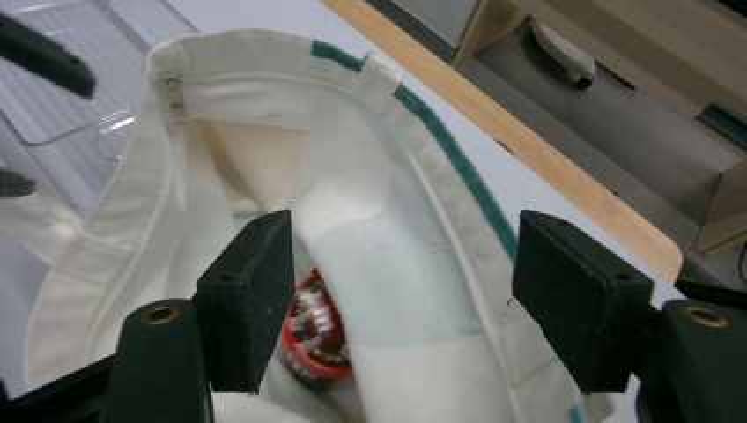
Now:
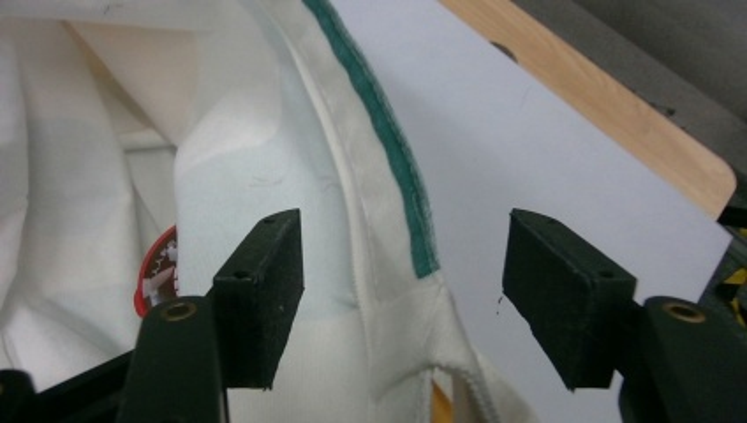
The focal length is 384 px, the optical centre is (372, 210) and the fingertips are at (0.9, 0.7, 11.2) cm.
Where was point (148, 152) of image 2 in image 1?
[245, 216]
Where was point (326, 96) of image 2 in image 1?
[440, 189]
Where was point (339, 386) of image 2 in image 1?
[471, 387]
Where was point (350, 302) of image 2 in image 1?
[472, 329]
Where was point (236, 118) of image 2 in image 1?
[342, 196]
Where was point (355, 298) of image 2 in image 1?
[479, 326]
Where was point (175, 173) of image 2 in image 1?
[307, 236]
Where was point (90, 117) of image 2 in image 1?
[214, 188]
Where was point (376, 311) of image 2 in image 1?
[500, 333]
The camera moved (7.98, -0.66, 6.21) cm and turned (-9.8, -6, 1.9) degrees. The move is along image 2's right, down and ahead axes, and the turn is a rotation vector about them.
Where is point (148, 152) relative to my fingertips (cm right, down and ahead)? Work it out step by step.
In image 1: (245, 216)
Lens distortion: small
With the camera's turn undone = (245, 216) rotated by (9.8, 6, -1.9) degrees = (286, 154)
Disparity in x = 286 - 148 = 138 px
Pixels from centre = 286 - 372 = -86 px
Depth = (focal length · move right - pixels from centre · move ahead) / disparity = (384 · 7.98 - (-86) · 6.21) / 138 = (3064.32 - (-534.06)) / 138 = 3598.38 / 138 = 26.1 cm
Right of the camera ≈ -15.4 cm
Down from the camera ≈ -4.0 cm
Offset = (right, down, depth) - fingertips = (-15.4, -4.0, 26.1) - (0.9, 0.7, 11.2) = (-16.3, -4.7, 14.9) cm
Between the fingers? no
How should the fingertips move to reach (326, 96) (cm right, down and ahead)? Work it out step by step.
In image 1: (440, 189)
Lens distortion: small
With the camera's turn undone = (440, 189) rotated by (9.8, 6, -1.9) degrees = (483, 117)
Disparity in x = 483 - 326 = 157 px
Pixels from centre = 483 - 372 = 111 px
Depth = (focal length · move right - pixels from centre · move ahead) / disparity = (384 · 7.98 - 111 · 6.21) / 157 = (3064.32 - 689.31) / 157 = 2375.01 / 157 = 15.1 cm
Right of the camera = (x - centre x) · depth / focal length = (326 - 372) · 15.1 / 384 = -1.8 cm
Down from the camera = (y - centre y) · depth / focal length = (96 - 210) · 15.1 / 384 = -4.5 cm
Offset = (right, down, depth) - fingertips = (-1.8, -4.5, 15.1) - (0.9, 0.7, 11.2) = (-2.7, -5.2, 3.9) cm
Between the fingers? no
